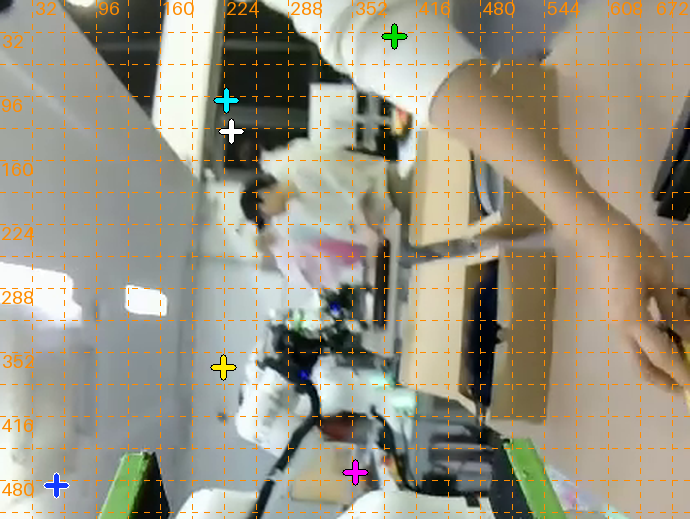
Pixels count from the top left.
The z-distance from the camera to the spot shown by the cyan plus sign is 546 centimetres.
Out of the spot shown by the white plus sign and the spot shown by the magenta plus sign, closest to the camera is the spot shown by the magenta plus sign.
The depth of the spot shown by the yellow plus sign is 536 centimetres.
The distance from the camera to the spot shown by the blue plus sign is 279 centimetres.
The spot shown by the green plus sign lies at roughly 57 centimetres from the camera.
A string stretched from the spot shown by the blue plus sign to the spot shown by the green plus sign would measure 309 centimetres.
